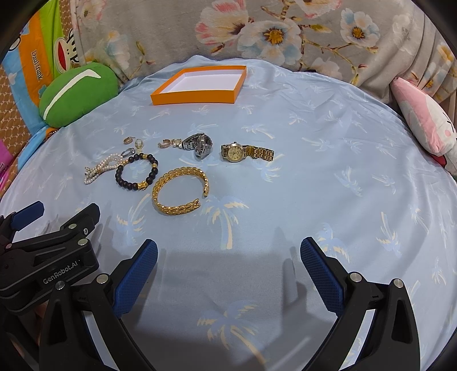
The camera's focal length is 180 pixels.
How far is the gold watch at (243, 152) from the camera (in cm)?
21.4
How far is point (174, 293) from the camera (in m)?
0.108
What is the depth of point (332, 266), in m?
0.074
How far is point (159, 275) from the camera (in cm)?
11.7
